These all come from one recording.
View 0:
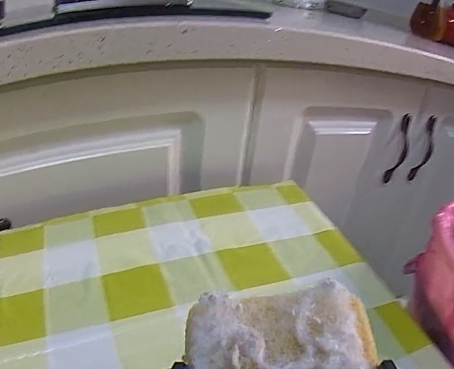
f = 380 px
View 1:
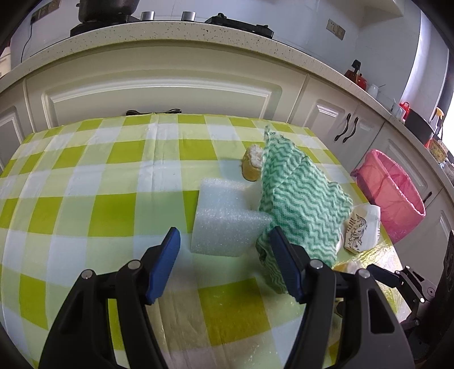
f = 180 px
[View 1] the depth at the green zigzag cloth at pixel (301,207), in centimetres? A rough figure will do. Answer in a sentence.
Seen from the camera, the green zigzag cloth at pixel (301,207) lies at a depth of 12 centimeters.

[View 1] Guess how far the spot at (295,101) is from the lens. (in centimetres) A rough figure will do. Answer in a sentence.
The spot at (295,101) sits 42 centimeters from the camera.

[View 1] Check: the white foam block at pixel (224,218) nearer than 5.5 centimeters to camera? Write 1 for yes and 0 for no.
0

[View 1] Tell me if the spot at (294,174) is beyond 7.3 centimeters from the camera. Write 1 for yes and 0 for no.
1

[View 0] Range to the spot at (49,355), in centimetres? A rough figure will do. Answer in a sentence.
The z-distance from the camera to the spot at (49,355) is 26 centimeters.

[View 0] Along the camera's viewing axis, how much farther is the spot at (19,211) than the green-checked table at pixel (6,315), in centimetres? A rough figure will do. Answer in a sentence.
Compared with the green-checked table at pixel (6,315), the spot at (19,211) is farther from the lens by 12 centimeters.

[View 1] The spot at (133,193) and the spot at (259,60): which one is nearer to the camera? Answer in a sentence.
Out of the spot at (133,193) and the spot at (259,60), closest to the camera is the spot at (133,193).

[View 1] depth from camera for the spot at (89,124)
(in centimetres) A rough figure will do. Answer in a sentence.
Looking through the camera, the spot at (89,124) is about 27 centimeters away.

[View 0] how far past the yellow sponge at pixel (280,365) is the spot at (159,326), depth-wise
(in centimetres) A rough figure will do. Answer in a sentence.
Subtracting the depth of the yellow sponge at pixel (280,365) from that of the spot at (159,326) gives 19 centimeters.

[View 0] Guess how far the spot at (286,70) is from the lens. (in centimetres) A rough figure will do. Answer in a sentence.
Seen from the camera, the spot at (286,70) lies at a depth of 45 centimeters.

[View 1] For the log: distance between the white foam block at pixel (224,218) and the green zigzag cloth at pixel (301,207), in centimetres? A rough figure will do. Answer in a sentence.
Going straight from the white foam block at pixel (224,218) to the green zigzag cloth at pixel (301,207) covers 6 centimeters.

